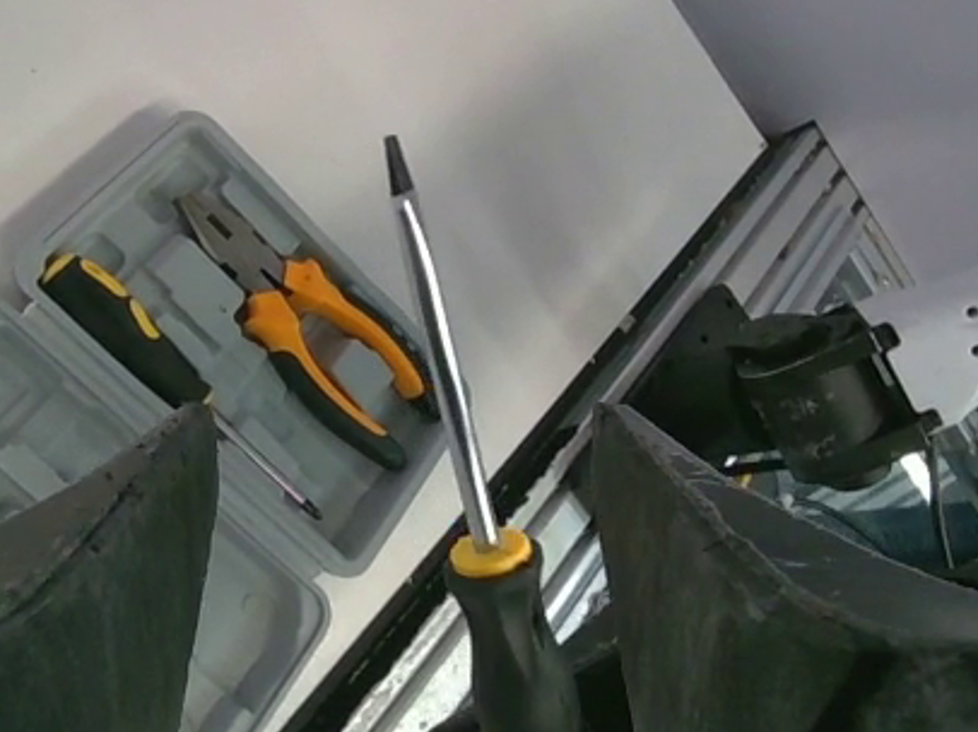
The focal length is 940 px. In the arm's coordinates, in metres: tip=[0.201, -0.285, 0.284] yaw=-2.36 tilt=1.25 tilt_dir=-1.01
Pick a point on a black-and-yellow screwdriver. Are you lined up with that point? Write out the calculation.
Black-and-yellow screwdriver: pixel (523, 682)
Where the gripper would land if lowered vertically: (34, 540)
Error right in the image: about 0.035 m
Error up in the image: about -0.040 m
Image right, in the arm's axes = (cos(yaw), sin(yaw)) = (cos(-2.36), sin(-2.36)) = (-0.710, -0.704)
Image up, in the arm's axes = (-sin(yaw), cos(yaw)) = (0.704, -0.710)
Move = error right * image right + error up * image up = 0.035 * (-0.710, -0.704) + (-0.040) * (0.704, -0.710) = (-0.053, 0.004) m
Goal = tip + move = (0.201, -0.285) + (-0.053, 0.004) = (0.148, -0.281) m
Distance to move = sqrt((-0.053)^2 + 0.004^2) = 0.053 m
Lined up (within 0.02 m)? 0.053 >= 0.02, so no
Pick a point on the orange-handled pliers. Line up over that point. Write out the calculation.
Orange-handled pliers: pixel (290, 290)
Where the gripper would land if lowered vertically: (34, 540)
Error right in the image: about 0.095 m
Error up in the image: about 0.114 m
Image right, in the arm's axes = (cos(yaw), sin(yaw)) = (cos(-2.36), sin(-2.36)) = (-0.710, -0.704)
Image up, in the arm's axes = (-sin(yaw), cos(yaw)) = (0.704, -0.710)
Move = error right * image right + error up * image up = 0.095 * (-0.710, -0.704) + 0.114 * (0.704, -0.710) = (0.013, -0.148) m
Goal = tip + move = (0.201, -0.285) + (0.013, -0.148) = (0.214, -0.433) m
Distance to move = sqrt(0.013^2 + (-0.148)^2) = 0.149 m
Lined up to begin with (within 0.02 m)? 0.149 >= 0.02, so no
